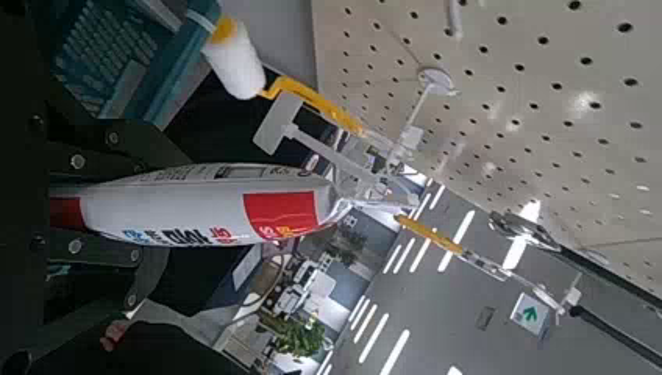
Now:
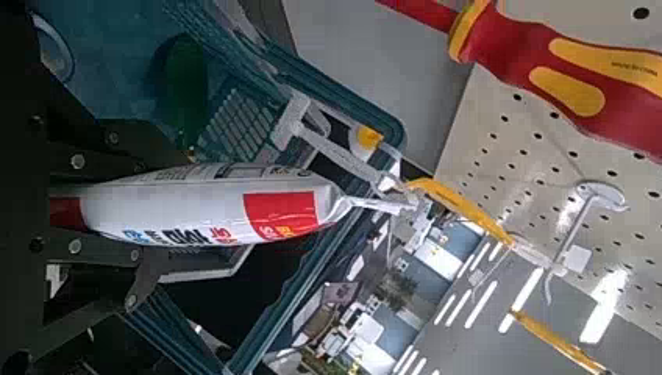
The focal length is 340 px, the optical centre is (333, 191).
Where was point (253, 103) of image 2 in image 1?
[113, 19]
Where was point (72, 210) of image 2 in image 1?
on the gripper
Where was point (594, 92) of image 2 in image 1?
out of view
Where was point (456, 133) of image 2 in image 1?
[320, 39]
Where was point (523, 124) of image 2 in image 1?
[363, 14]
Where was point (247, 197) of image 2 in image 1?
moved
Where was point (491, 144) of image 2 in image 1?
[348, 45]
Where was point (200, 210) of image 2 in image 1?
moved
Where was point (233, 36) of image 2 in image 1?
out of view
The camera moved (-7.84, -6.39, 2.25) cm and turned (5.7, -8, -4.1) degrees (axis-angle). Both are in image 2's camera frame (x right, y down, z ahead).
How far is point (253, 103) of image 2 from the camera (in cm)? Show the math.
In image 1: (113, 19)
Lens distortion: small
Corrected for the turn = (113, 19) rotated by (-5.7, 8, 4.1) degrees = (193, 58)
Shift in x = 193 - 253 = -60 px
Pixels from centre = 193 - 333 = -140 px
Depth = (focal length × move right - pixels from centre × move ahead) / shift = (340 × (-7.84) - (-140) × 2.25) / (-60) = (-2665.6 - (-315)) / (-60) = -2350.6 / (-60) = 39.2 cm
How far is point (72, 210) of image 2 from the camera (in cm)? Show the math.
In image 1: it moves with the camera, so can't triangulate
Estimated depth ≈ 9.8 cm
